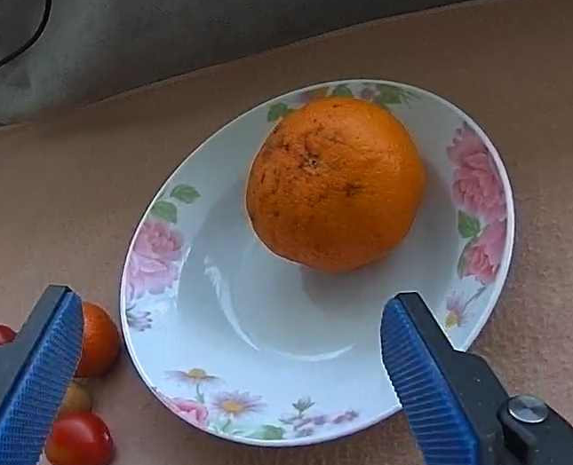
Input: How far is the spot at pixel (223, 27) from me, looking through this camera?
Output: 31.0 cm.
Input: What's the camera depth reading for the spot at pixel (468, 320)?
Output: 18.2 cm.
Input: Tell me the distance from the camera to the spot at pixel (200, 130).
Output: 34.0 cm.
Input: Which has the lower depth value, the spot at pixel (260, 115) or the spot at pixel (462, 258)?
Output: The spot at pixel (462, 258).
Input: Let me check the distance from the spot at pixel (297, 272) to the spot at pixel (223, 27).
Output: 15.7 cm.
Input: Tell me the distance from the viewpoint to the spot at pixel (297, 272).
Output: 25.3 cm.
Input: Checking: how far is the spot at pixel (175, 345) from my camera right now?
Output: 23.7 cm.
